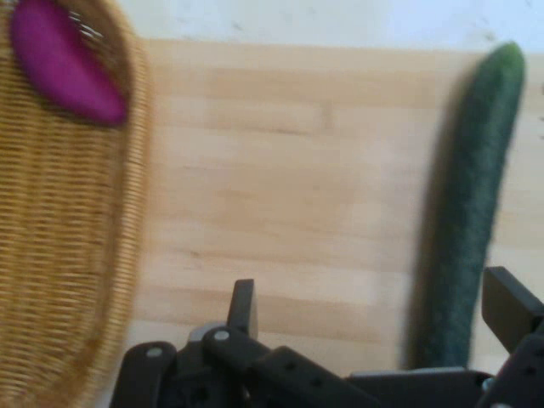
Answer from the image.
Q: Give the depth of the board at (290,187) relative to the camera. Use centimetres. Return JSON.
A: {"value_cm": 36.9}
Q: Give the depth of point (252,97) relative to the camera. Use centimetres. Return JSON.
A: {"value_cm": 38.4}
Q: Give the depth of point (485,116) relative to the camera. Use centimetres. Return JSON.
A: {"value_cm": 33.5}
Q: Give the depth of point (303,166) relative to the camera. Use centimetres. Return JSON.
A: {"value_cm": 37.1}
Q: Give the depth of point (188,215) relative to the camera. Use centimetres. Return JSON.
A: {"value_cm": 37.0}
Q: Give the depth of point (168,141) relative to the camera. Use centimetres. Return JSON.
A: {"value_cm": 38.2}
